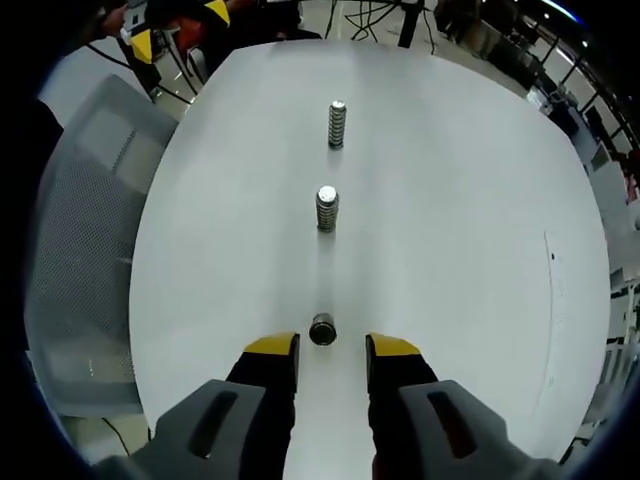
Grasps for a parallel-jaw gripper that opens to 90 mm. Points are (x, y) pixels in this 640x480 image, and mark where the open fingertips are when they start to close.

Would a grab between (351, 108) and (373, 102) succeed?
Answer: No

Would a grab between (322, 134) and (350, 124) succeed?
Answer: Yes

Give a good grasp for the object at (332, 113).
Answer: [[323, 136], [347, 119]]

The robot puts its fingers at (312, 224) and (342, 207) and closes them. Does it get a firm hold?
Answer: Yes

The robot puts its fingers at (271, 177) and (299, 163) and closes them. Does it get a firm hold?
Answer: No

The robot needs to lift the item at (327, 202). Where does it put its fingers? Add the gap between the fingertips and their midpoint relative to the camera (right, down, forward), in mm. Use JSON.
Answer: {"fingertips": [[297, 219], [356, 208]], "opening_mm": 46, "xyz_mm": [-1, -23, 158]}

